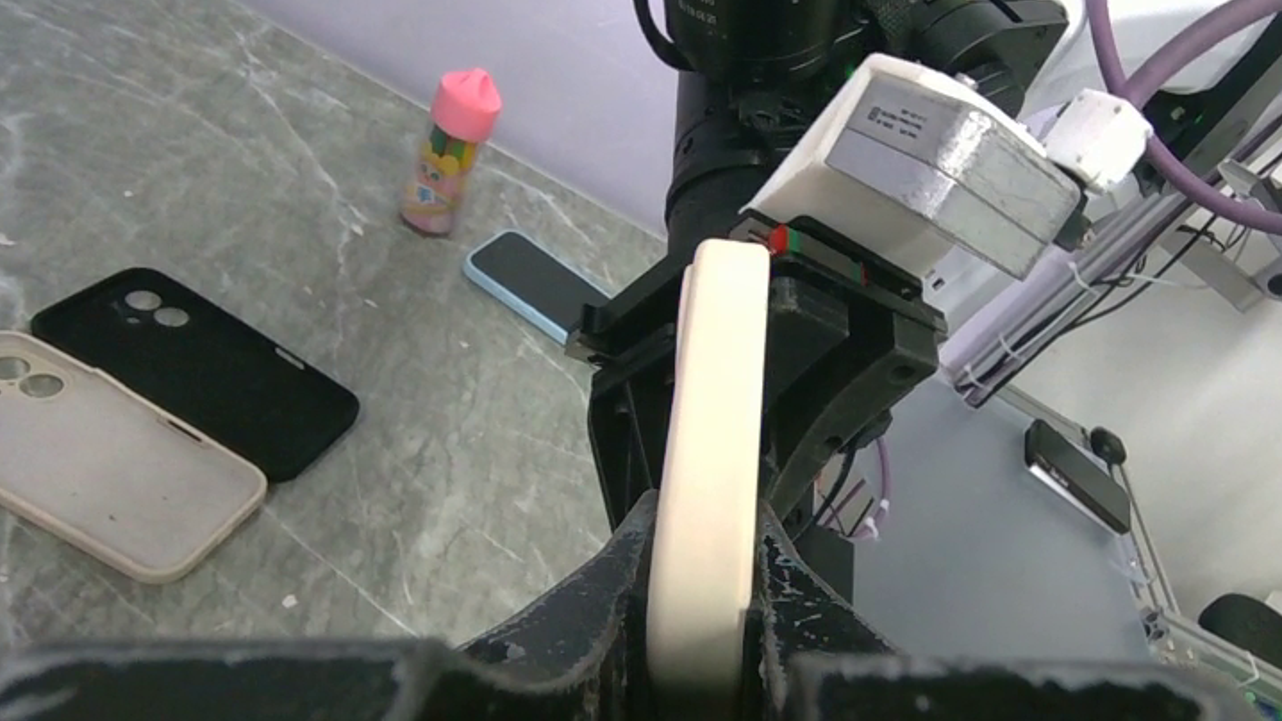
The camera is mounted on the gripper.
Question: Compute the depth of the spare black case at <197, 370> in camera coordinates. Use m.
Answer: 0.430

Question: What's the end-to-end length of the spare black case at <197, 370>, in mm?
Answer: 156

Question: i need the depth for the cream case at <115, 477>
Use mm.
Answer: 375

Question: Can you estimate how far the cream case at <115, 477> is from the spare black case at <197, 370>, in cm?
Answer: 7.9

